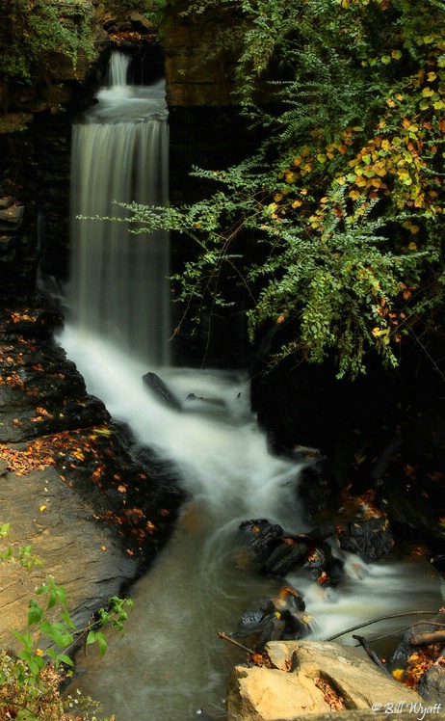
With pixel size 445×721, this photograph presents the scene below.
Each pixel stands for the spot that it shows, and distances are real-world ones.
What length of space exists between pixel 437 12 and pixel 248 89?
229cm

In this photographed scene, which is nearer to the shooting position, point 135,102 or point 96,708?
point 96,708

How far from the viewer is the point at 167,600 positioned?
517 centimetres

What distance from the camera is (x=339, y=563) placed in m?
5.73

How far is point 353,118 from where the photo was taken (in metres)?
5.47

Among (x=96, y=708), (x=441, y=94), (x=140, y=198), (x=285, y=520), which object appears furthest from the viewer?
(x=140, y=198)

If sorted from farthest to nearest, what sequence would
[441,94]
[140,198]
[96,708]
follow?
[140,198], [441,94], [96,708]

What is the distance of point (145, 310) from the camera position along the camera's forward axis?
9.18 m

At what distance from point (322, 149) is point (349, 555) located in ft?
13.2

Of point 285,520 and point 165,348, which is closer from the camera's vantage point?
point 285,520

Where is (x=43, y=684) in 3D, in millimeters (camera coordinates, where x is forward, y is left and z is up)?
(3539, 1070, -1941)

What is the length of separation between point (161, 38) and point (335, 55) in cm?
342

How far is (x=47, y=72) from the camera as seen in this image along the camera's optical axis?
27.4ft

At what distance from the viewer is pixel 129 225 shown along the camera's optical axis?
9.00 m

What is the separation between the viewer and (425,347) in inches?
236

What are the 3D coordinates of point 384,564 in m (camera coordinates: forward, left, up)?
(5.86, -1.61, -2.02)

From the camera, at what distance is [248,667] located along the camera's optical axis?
3.90 m

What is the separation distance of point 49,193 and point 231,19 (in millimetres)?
3557

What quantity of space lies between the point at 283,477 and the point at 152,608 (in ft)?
8.70

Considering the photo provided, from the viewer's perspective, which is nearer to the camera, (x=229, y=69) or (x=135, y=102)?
(x=229, y=69)

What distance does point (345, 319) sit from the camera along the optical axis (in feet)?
19.0

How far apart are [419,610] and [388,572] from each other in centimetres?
69

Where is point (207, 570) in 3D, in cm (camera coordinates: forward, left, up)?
(570, 14, -202)
